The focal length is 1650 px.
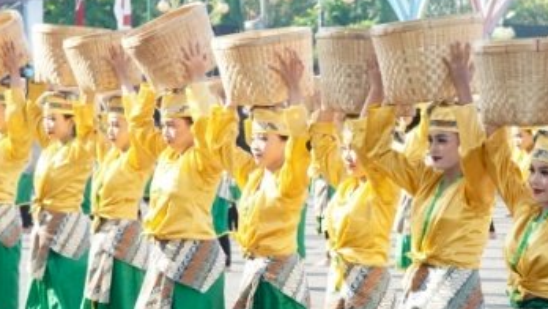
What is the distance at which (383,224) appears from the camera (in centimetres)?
730

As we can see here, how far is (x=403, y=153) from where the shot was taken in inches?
269

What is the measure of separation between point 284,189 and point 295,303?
0.59 meters

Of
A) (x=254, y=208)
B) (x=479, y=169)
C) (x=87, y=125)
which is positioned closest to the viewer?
(x=479, y=169)

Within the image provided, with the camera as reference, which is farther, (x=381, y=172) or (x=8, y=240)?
(x=8, y=240)

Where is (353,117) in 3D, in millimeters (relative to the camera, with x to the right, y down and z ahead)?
(342, -159, 7095)

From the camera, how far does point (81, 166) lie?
31.2 ft

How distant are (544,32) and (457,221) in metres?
44.1

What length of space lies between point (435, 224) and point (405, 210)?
6700mm

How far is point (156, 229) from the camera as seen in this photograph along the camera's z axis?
8.31 meters

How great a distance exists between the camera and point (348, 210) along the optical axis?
7301 millimetres

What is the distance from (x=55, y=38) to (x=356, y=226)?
2854mm

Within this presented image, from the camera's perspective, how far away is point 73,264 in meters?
9.58

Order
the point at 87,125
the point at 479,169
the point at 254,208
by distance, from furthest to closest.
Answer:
the point at 87,125
the point at 254,208
the point at 479,169

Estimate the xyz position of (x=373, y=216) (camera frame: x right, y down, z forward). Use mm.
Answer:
(441, 274, 7264)

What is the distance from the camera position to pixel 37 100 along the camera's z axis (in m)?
10.0

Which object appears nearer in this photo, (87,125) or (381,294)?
(381,294)

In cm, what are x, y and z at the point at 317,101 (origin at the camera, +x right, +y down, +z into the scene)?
(23, -28, 865)

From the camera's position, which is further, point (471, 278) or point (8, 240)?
point (8, 240)

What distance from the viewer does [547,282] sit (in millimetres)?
6013

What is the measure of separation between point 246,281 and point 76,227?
6.95ft

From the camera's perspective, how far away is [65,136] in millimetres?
9660

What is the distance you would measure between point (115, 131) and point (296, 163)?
5.97 feet
